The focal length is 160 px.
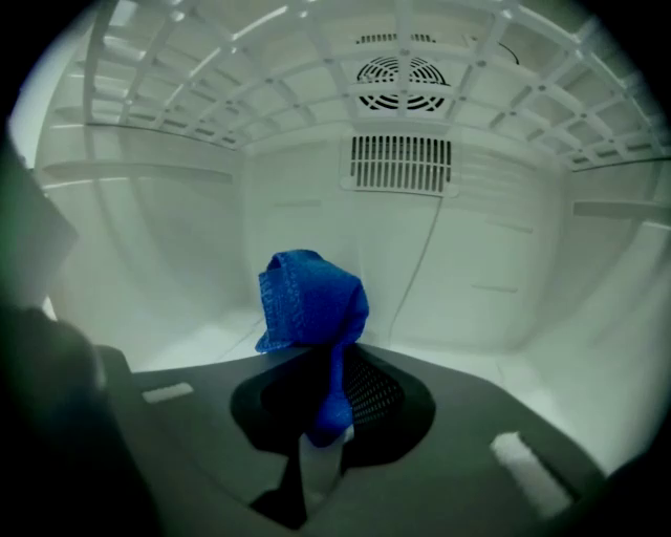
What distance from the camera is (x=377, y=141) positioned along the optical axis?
0.119 metres

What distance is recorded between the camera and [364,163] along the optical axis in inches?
5.03

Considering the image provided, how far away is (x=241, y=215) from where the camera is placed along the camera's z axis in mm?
168

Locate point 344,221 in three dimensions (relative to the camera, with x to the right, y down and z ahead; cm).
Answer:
(0.5, -4.1, 14.6)

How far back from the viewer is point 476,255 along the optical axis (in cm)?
11.6

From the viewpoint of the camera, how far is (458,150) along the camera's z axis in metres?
0.099

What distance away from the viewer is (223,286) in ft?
0.528

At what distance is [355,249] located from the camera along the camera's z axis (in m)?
0.149

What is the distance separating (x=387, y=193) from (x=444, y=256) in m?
0.075

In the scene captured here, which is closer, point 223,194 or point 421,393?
point 421,393

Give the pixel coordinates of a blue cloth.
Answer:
(309, 298)

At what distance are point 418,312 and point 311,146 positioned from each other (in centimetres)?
19.7

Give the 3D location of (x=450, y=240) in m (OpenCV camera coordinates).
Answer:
(0.098, -0.021, 0.121)

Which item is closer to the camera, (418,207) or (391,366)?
(391,366)

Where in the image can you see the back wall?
(493,262)

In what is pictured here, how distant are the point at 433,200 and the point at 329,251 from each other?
10.6 cm

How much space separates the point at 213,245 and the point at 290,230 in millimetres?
87

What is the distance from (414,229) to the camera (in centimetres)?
12.9

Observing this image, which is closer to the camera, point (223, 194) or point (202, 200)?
point (202, 200)
